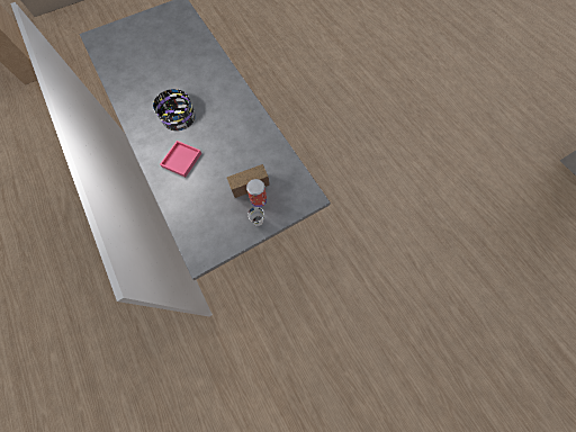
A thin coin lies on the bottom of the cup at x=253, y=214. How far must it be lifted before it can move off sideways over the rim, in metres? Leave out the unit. 0.07
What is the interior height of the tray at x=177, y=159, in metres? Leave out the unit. 0.02
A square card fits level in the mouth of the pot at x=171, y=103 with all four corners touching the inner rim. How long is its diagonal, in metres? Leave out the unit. 0.15
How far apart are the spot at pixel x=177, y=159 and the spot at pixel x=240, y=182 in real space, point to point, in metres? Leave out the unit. 0.33
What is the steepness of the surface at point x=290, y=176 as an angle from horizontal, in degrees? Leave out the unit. 0
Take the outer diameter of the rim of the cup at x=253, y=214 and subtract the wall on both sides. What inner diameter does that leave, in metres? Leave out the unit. 0.06
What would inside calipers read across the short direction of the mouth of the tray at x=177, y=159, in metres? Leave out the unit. 0.11
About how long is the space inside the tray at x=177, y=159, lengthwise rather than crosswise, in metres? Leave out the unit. 0.12
